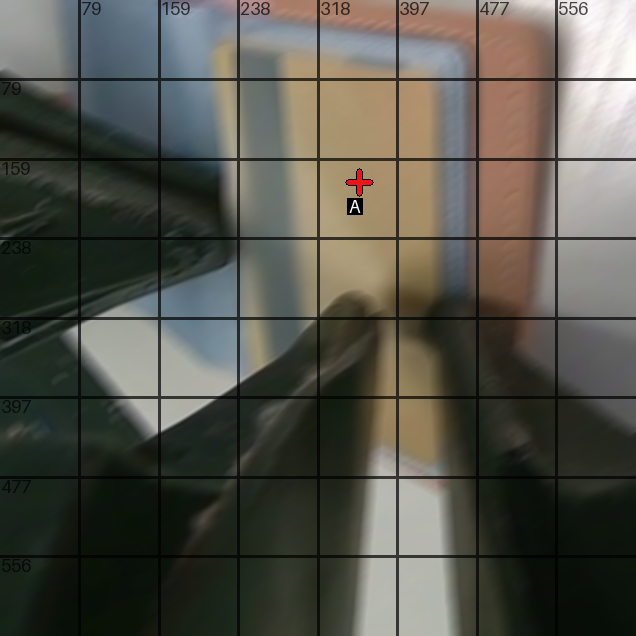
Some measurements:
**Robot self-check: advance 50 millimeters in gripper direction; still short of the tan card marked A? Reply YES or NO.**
NO.

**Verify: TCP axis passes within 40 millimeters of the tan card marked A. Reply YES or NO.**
YES.

